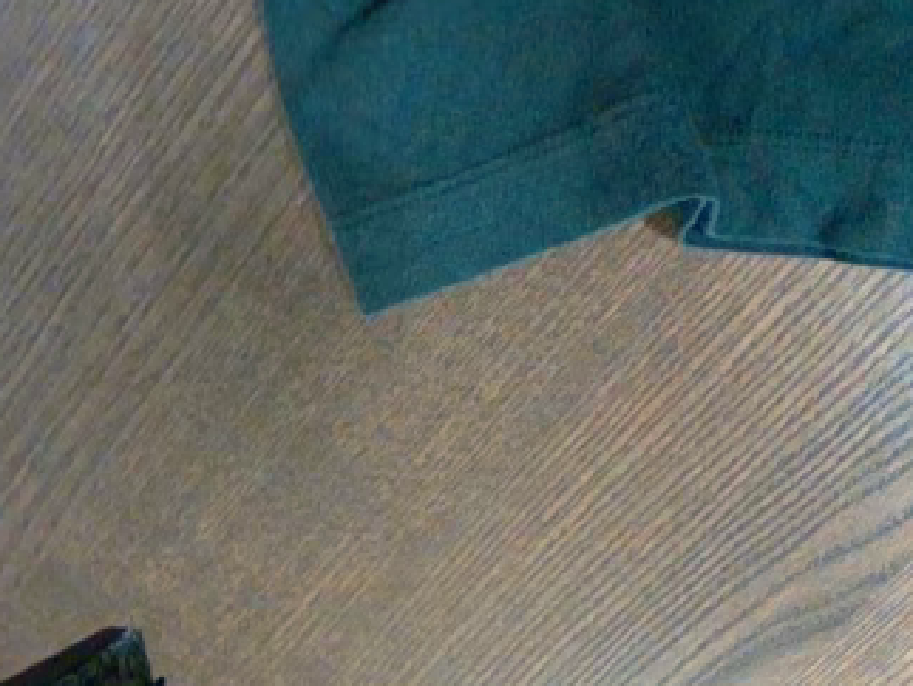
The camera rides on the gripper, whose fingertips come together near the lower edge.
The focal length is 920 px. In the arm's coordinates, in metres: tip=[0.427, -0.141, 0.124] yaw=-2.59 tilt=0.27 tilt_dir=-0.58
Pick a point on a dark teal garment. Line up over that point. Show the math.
Dark teal garment: pixel (880, 49)
Going straight down, the gripper lands at: (649, 389)
Gap right in the image ≈ 0.048 m
Gap up in the image ≈ 0.078 m
Image right, in the arm's axes = (cos(yaw), sin(yaw)) = (cos(-2.59), sin(-2.59)) = (-0.852, -0.524)
Image up, in the arm's axes = (-sin(yaw), cos(yaw)) = (0.524, -0.852)
Move = gap right × image right + gap up × image up = 0.048 × (-0.852, -0.524) + 0.078 × (0.524, -0.852) = (0.000, -0.092) m
Goal = tip + move = (0.427, -0.141) + (0.000, -0.092) = (0.427, -0.233) m
Distance to move = √(0.000² + (-0.092)²) = 0.092 m
Lined up already (within 0.02 m)? 0.092 ≥ 0.02, so no
